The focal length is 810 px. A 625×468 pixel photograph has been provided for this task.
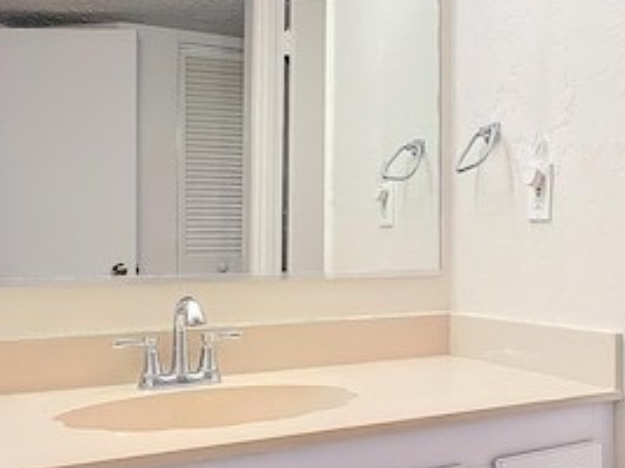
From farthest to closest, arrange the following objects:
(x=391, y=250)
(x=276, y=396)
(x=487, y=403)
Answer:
(x=391, y=250) > (x=276, y=396) > (x=487, y=403)

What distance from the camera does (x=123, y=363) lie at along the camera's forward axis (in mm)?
1661

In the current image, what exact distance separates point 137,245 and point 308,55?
58 cm

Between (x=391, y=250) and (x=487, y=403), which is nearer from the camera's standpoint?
(x=487, y=403)

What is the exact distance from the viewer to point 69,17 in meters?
1.71

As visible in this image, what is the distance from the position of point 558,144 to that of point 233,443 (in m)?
0.90

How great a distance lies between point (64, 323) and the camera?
166 centimetres

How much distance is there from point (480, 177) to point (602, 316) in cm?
51

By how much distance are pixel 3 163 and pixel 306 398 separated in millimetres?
723

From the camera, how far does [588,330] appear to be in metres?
1.51

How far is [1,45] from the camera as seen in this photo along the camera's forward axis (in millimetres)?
1645

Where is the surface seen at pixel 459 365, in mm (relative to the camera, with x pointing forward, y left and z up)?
(1776, -330, -293)

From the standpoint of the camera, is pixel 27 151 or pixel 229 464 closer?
pixel 229 464

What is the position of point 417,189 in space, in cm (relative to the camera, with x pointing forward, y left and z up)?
(196, -26, 11)

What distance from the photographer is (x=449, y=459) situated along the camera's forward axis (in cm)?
132

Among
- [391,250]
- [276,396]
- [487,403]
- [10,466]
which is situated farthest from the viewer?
[391,250]

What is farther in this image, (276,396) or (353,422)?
(276,396)

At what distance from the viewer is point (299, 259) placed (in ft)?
6.08

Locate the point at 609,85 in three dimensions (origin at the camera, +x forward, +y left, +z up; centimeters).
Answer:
(147, -57, 28)

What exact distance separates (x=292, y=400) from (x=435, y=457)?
1.31 feet

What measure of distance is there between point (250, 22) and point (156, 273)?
0.59 metres

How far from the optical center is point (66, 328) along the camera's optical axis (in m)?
1.66

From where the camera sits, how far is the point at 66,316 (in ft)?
5.45
